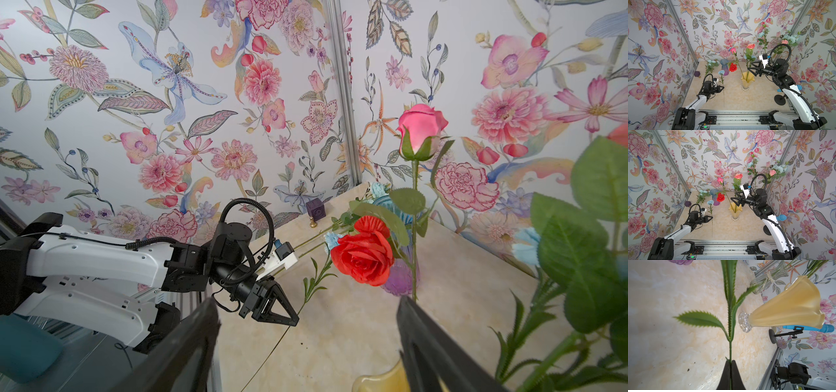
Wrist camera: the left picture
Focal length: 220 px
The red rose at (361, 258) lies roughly 20.9 centimetres from the fingertips.
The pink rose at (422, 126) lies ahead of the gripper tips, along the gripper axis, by 18.6 centimetres.
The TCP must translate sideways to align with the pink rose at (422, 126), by 12.7 centimetres to the right.
